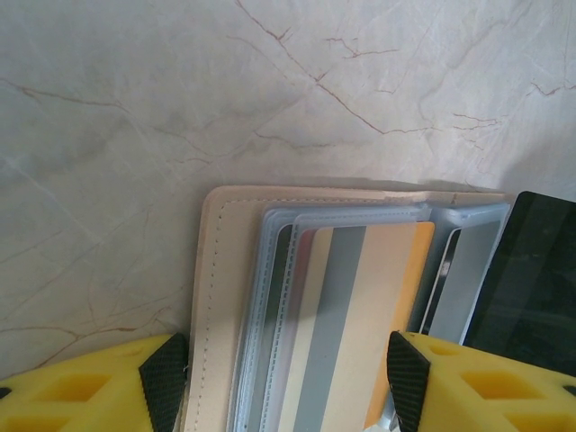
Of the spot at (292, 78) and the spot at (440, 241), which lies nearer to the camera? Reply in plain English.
In the comparison between the spot at (292, 78) and the spot at (440, 241), the closer to the camera is the spot at (292, 78).

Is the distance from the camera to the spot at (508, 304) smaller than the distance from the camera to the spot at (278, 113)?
No

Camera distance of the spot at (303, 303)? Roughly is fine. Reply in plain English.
The spot at (303, 303) is at a depth of 10 cm.

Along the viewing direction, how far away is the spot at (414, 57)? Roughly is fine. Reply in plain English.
From the lens, the spot at (414, 57) is about 11 cm away.

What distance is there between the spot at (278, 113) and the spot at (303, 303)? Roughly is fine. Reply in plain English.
Going straight from the spot at (278, 113) to the spot at (303, 303) covers 5 cm.

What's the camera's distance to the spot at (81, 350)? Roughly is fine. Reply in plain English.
By my estimate, the spot at (81, 350) is 8 cm from the camera.

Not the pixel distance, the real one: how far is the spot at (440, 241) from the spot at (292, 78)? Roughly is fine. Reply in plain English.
The vector from the spot at (440, 241) to the spot at (292, 78) has a length of 8 cm.

